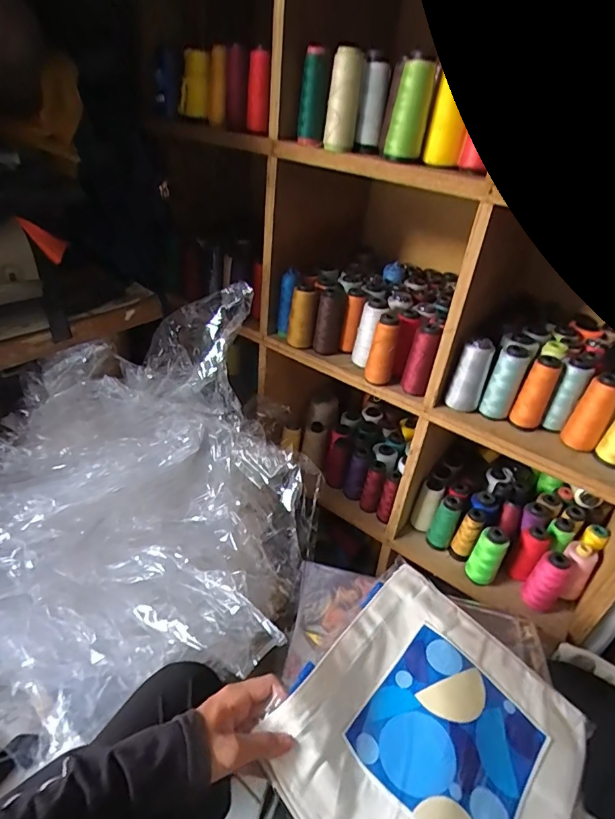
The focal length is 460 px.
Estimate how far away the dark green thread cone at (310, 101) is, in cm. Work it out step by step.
Endpoints: (319, 45), (307, 143)
Physical span ≈ 13.4 cm
Apparent span = √((319 − 307)² + (143 − 45)²) = 99 px
Depth = focal length × physical span / apparent span = 460 × 13.4 / 99 = 62.3 cm
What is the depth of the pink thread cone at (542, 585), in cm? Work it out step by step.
Endpoints: (564, 555), (528, 608)
Physical span ≈ 10.7 cm
Apparent span = √((564 − 528)² + (608 − 555)²) = 64 px
Depth = focal length × physical span / apparent span = 460 × 10.7 / 64 = 76.9 cm
